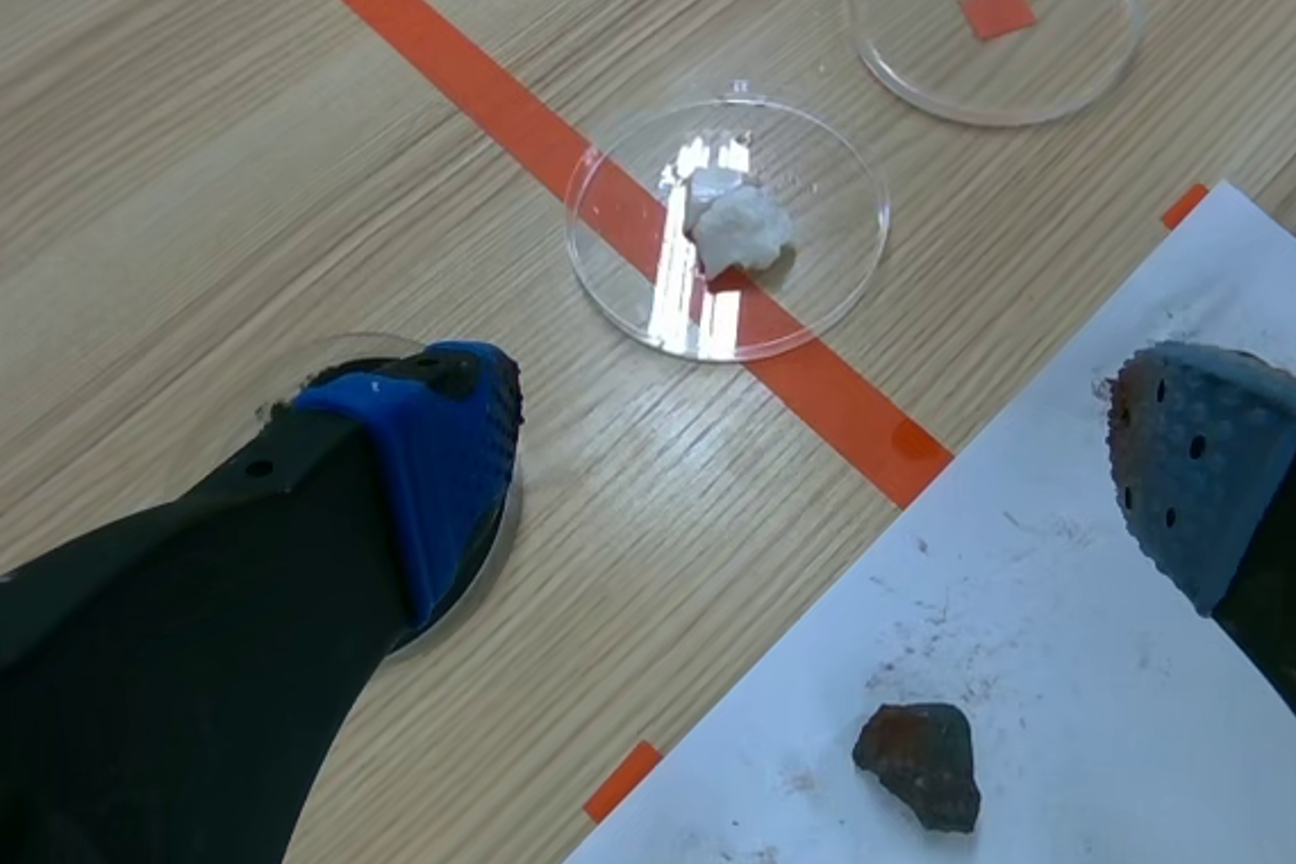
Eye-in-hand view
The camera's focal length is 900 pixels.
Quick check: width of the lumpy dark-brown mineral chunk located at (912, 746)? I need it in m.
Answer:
0.023 m
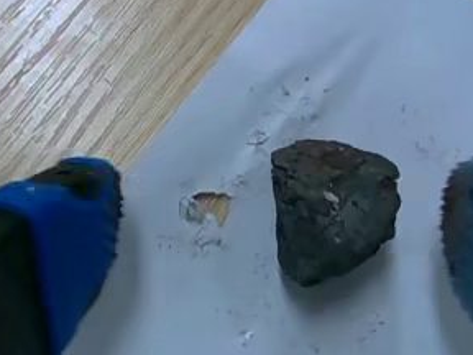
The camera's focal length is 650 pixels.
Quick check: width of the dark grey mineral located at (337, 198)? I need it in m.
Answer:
0.022 m
